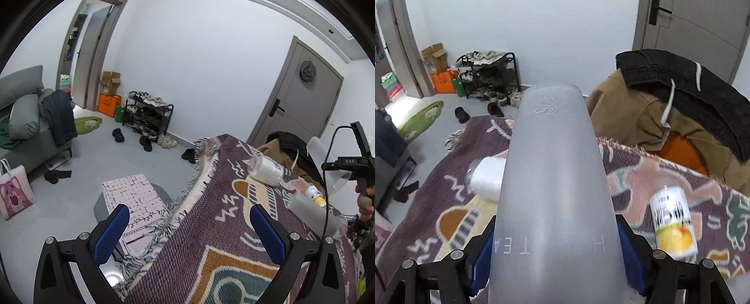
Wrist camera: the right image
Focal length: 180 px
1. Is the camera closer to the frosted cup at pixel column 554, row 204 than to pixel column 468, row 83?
yes
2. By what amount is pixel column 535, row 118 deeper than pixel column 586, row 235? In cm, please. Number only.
5.0
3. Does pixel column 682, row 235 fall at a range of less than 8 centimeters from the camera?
no
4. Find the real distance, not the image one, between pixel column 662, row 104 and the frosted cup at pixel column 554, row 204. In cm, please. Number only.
46.8
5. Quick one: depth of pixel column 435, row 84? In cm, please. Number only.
197.8
